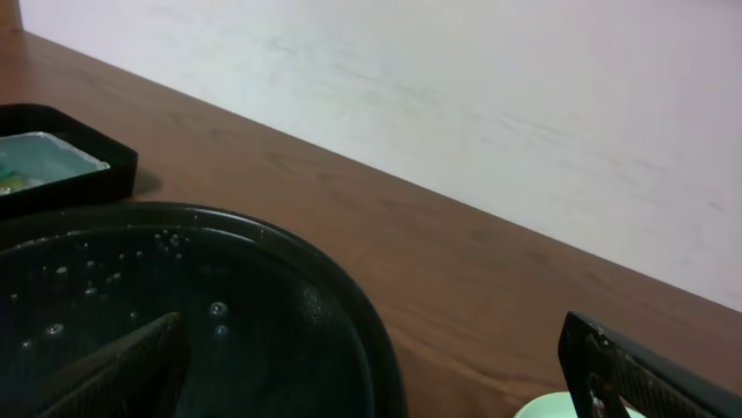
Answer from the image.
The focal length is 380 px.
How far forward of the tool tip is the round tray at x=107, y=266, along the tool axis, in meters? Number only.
0.192
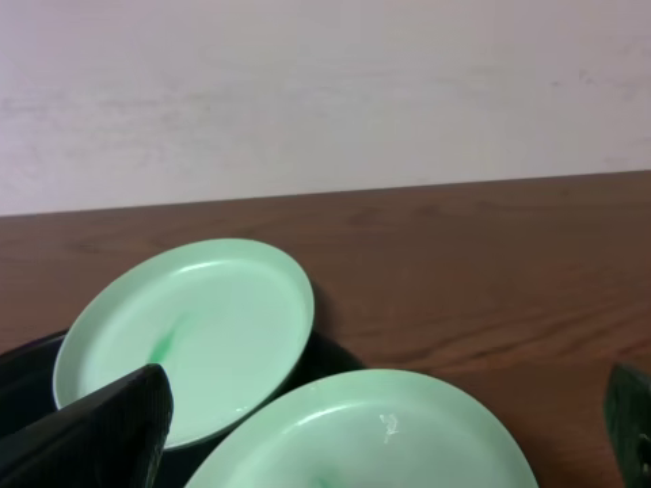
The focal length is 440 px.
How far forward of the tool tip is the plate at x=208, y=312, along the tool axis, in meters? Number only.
0.230
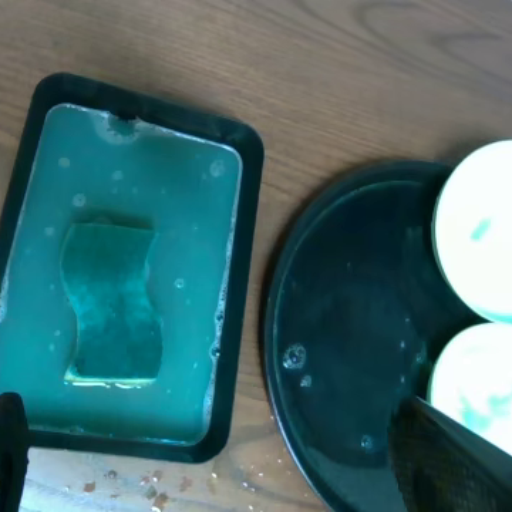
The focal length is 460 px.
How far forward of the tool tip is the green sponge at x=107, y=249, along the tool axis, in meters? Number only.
0.252
